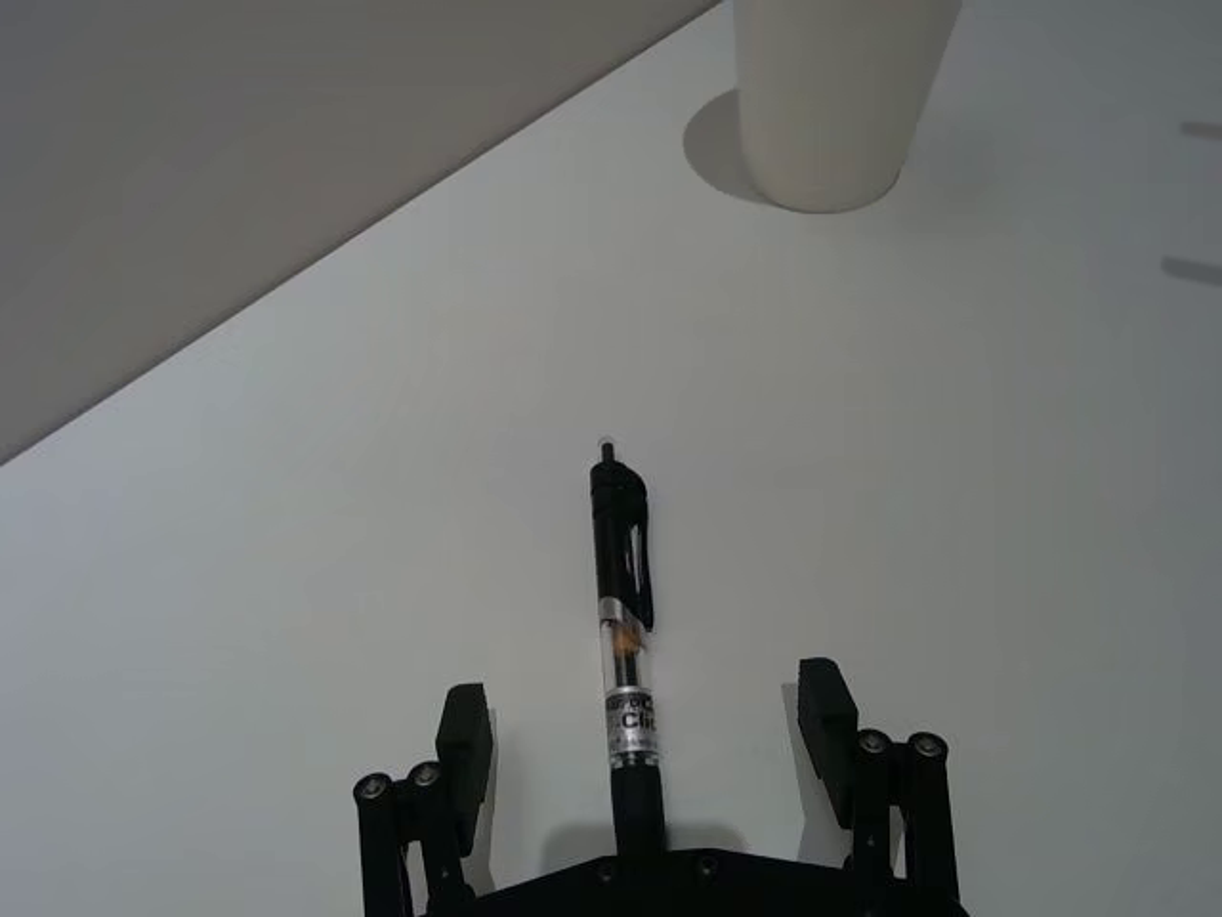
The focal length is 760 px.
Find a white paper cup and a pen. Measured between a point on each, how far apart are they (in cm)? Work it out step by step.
White paper cup: pixel (837, 75), depth ≈ 23.5 cm
Pen: pixel (617, 488), depth ≈ 20.1 cm
Gap in the image plane ≈ 14.5 cm
Depth gap = 23.5 − 20.1 = 3.4 cm
Total distance = √(gap in the image plane² + depth gap²) = √(14.5² + 3.4²) = 14.9 cm
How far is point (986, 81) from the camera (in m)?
0.33
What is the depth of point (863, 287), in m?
0.26
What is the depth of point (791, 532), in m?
0.20
